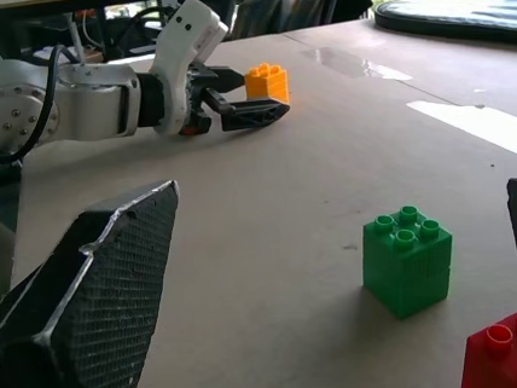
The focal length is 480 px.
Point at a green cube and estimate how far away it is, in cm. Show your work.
Location: (408, 249)
Endpoints: (364, 262), (449, 262)
Span in pixels = 449 − 364 = 85 px
Actual span ≈ 4.1 cm
Depth = focal length × actual span / span in pixels = 480 × 4.1 / 85 = 23.2 cm
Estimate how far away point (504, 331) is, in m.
0.165
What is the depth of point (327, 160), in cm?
37.9
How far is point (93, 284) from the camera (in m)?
0.065
